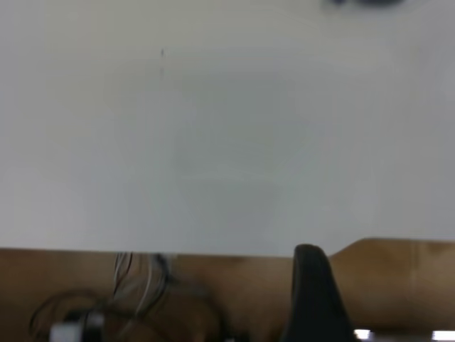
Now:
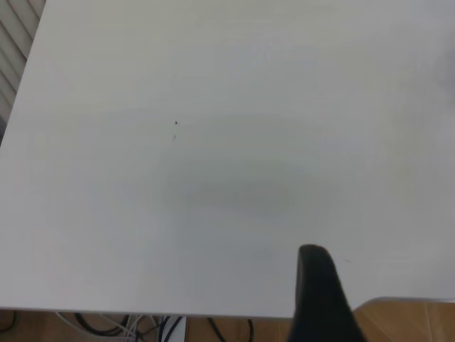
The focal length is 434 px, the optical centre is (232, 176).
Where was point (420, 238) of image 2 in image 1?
[412, 180]
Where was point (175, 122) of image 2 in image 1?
[162, 51]
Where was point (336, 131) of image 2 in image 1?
[335, 62]
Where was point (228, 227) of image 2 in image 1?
[219, 169]
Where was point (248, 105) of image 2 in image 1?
[241, 31]
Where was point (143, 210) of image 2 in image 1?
[132, 150]
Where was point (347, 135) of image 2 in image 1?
[346, 68]
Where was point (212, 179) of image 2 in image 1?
[202, 117]
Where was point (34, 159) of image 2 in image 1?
[11, 93]
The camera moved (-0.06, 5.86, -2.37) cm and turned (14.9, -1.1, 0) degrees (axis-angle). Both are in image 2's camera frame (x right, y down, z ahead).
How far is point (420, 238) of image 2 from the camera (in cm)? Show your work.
Match in image 1: (412, 180)
Lens distortion: small
With the camera's turn undone = (412, 180) rotated by (-14.9, 1.1, 0) degrees = (429, 296)
Parallax in y = 296 − 238 = 58 px
Pixels from centre = 296 − 176 = 120 px
Depth = (focal length × move down − pixels from centre × move ahead) / parallax = (434 × 5.86 − 120 × (-2.37)) / 58 = (2543.24 − (-284.4)) / 58 = 2827.64 / 58 = 48.8 cm
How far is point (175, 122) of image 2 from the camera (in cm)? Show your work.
Match in image 1: (162, 51)
Lens distortion: small
With the camera's turn undone = (162, 51) rotated by (-14.9, 1.1, 0) degrees = (173, 167)
Parallax in y = 167 − 122 = 45 px
Pixels from centre = 167 − 176 = -9 px
Depth = (focal length × move down − pixels from centre × move ahead) / parallax = (434 × 5.86 − (-9) × (-2.37)) / 45 = (2543.24 − 21.33) / 45 = 2521.91 / 45 = 56.0 cm
